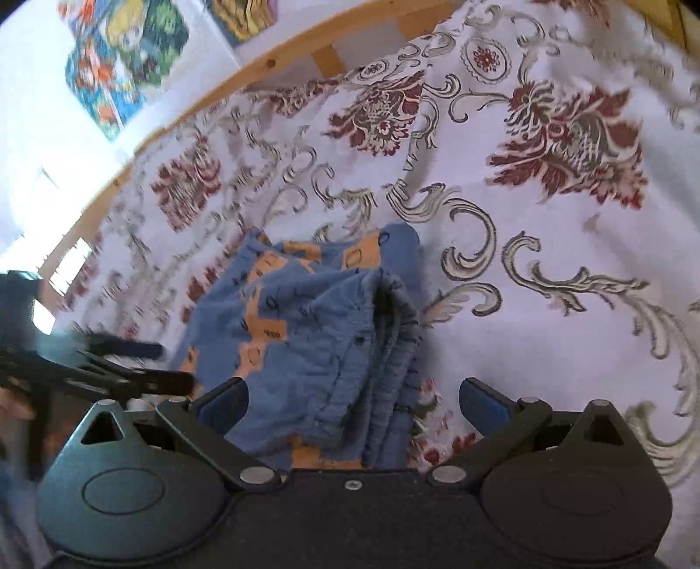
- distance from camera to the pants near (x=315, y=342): 18.5 cm
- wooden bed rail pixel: (x=280, y=61)
